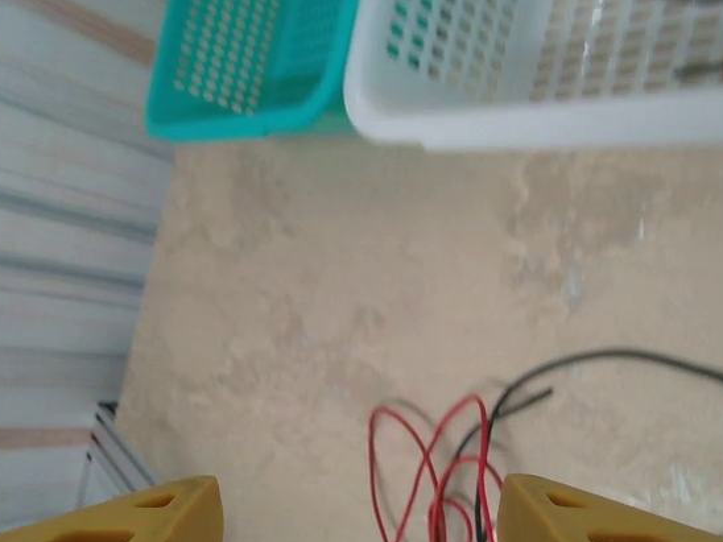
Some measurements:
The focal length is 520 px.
In the tool frame, the up-or-down offset from the tool line to the white basket at (449, 74) is 6.1 centimetres up.
Along the gripper's pointing direction, the white basket at (449, 74) lies ahead of the fingertips by 24.9 centimetres.
To be in line with the white basket at (449, 74), the fingertips should slide 4.8 centimetres to the right.
